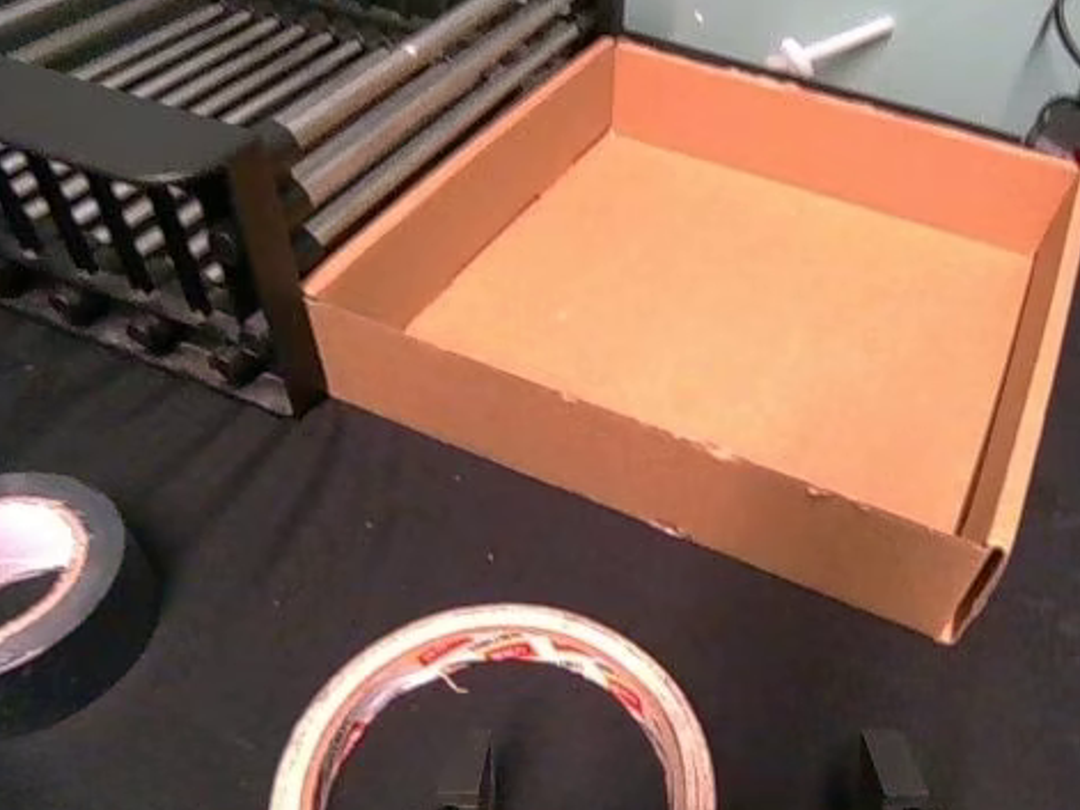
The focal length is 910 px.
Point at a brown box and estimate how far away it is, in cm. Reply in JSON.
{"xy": [748, 310], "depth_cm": 31.9}
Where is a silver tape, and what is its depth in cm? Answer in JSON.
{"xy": [439, 645], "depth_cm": 21.8}
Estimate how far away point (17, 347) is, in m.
0.285
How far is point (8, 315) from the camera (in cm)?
29.5
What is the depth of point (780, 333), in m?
0.311
